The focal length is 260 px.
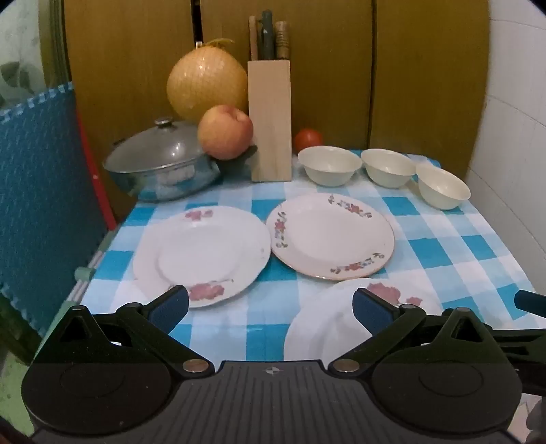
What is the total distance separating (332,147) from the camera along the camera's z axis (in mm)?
465

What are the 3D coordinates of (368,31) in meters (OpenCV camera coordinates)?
(0.199, -0.421, 0.388)

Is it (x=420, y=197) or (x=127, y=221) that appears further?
(x=420, y=197)

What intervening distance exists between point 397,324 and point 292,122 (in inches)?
20.88

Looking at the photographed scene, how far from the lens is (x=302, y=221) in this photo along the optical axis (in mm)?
343

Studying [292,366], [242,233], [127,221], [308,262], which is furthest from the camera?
[127,221]

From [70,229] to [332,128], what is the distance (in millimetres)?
785

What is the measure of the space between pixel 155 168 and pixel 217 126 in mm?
112

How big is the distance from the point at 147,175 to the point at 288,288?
10.11 inches

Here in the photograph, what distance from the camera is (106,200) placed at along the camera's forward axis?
27.75 inches

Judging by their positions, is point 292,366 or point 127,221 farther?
point 127,221

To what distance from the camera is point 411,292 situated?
245 millimetres

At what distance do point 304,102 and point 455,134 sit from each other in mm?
435

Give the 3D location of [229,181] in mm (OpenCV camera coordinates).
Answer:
(-77, -87, 431)

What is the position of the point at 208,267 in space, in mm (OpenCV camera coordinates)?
(-73, 40, 280)

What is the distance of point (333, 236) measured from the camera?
323 mm

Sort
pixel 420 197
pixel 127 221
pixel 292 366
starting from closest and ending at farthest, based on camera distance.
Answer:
pixel 292 366 → pixel 127 221 → pixel 420 197

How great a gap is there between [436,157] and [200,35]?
0.664m

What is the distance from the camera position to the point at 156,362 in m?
0.058

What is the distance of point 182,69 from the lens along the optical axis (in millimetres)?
327

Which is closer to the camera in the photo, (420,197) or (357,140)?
(420,197)

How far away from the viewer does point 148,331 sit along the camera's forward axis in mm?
76

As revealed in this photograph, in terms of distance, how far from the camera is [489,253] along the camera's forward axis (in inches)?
11.98
